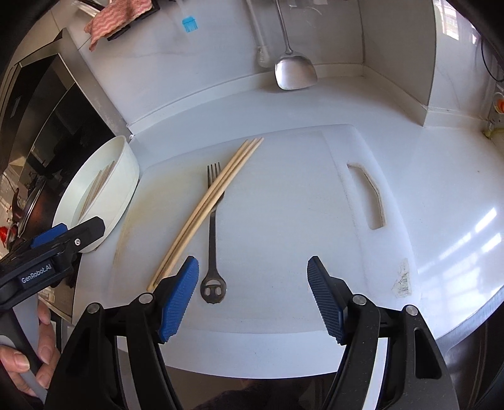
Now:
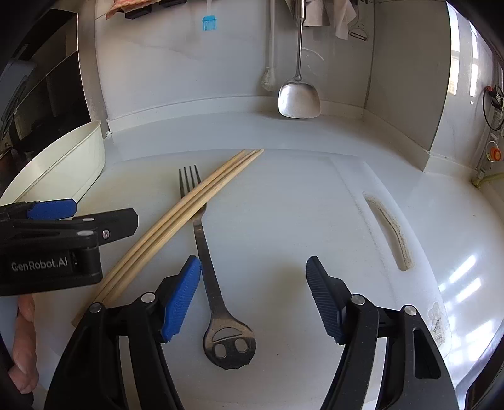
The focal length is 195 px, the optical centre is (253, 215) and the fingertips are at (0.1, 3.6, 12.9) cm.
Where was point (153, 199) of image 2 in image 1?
[187, 194]
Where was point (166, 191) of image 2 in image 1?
[197, 184]
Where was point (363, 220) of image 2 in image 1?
[342, 189]
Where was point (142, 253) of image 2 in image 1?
[181, 243]
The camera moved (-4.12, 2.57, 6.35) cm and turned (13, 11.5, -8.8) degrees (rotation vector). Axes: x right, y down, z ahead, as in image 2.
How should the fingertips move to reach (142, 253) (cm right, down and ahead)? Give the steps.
Same point in image 1: (181, 243)
Lens distortion: too large to triangulate
Depth ~ 12.7 cm
Right of the camera ~ -8.3 cm
Down from the camera ~ 2.9 cm
From the fingertips = (right, down, depth) - fingertips = (-8.3, 2.9, 12.7) - (0.1, 3.6, 12.9) = (-8.4, -0.7, -0.2) cm
Would the fingertips close on that exact spot? no
